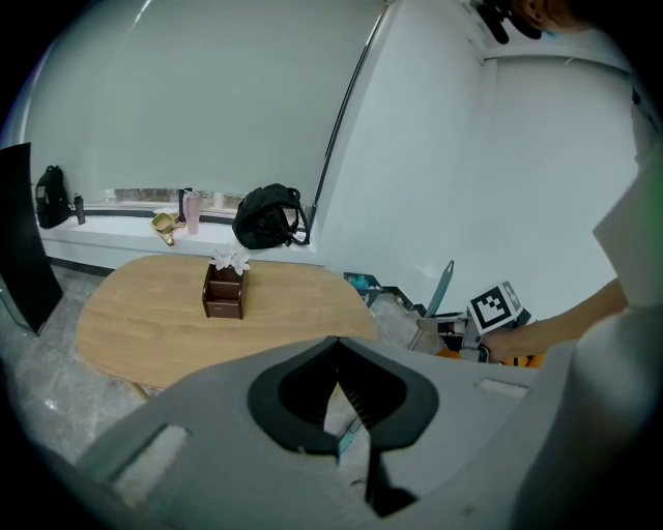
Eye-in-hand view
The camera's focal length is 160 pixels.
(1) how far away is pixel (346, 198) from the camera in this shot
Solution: 87.8 cm
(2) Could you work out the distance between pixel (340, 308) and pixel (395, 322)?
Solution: 89.8 cm
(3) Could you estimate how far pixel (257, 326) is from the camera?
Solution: 38.3 cm
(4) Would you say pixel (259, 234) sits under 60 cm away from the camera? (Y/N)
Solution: N
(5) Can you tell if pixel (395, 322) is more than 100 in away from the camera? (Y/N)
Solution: N
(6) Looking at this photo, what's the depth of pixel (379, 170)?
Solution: 84.3 cm
